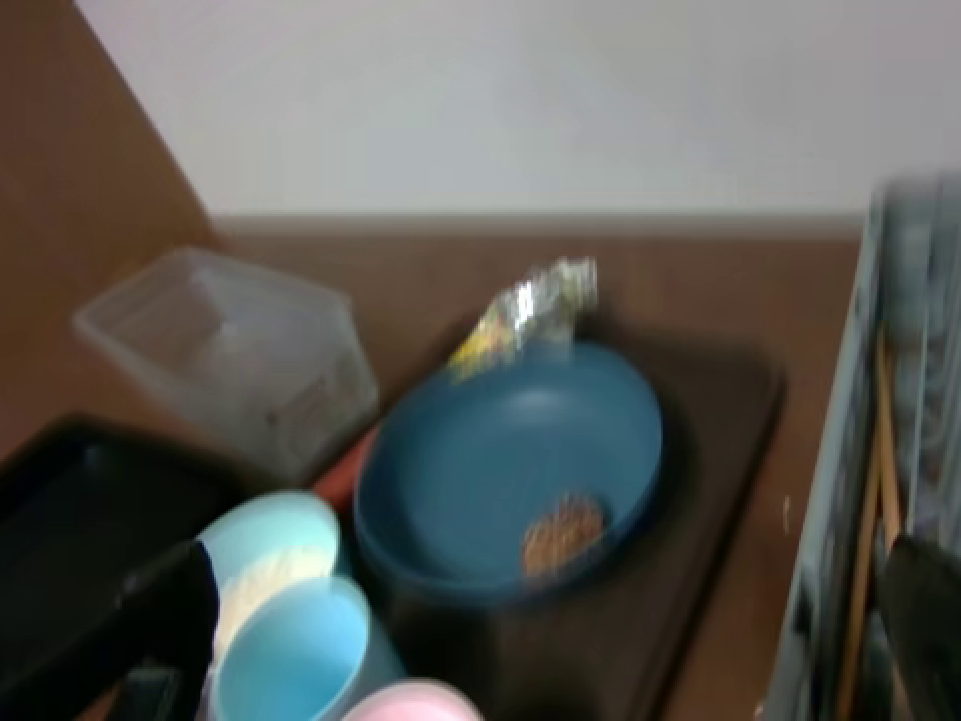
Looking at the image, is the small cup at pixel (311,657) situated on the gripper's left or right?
Left!

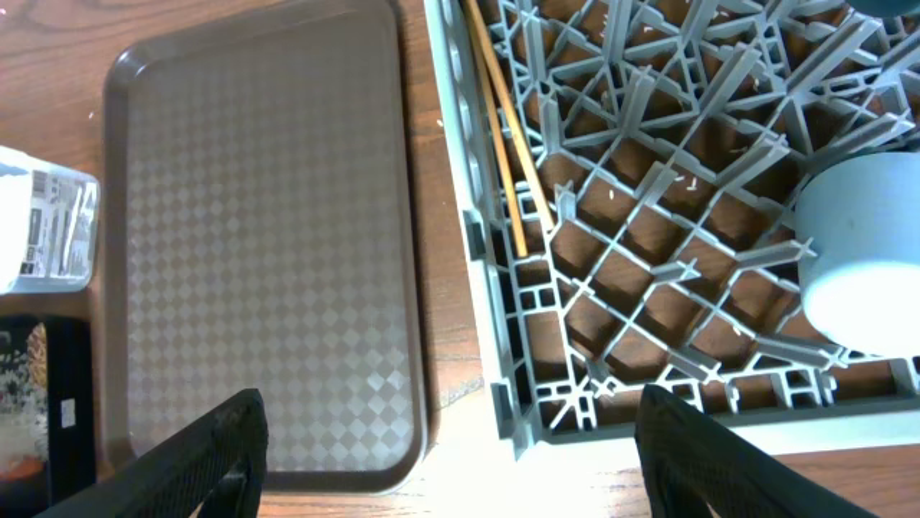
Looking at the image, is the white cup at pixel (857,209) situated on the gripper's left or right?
Right!

